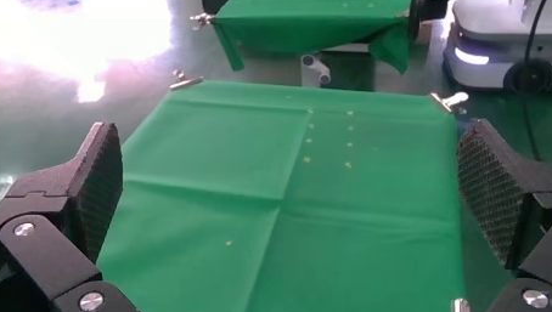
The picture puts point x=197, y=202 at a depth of 83.3 centimeters.
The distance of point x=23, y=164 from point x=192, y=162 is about 132.6 centimeters.
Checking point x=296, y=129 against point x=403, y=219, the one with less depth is point x=403, y=219.
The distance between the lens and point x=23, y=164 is 196.4 centimeters.
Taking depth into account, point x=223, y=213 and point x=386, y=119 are 39.9 centimeters apart.
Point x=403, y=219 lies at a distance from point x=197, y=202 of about 31.5 centimeters.
